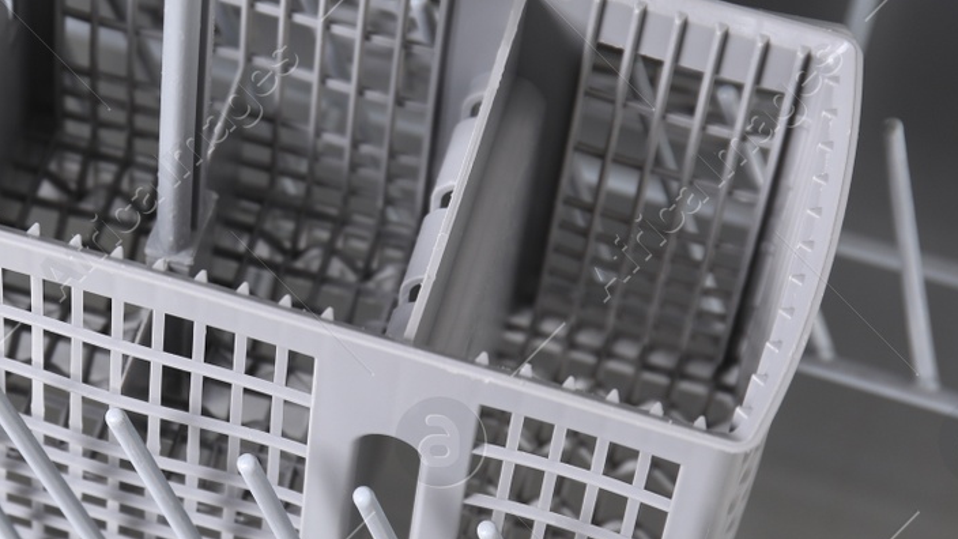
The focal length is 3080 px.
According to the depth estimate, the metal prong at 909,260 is fifty-seven centimetres from the camera.
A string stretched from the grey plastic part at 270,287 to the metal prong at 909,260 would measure twelve centimetres.
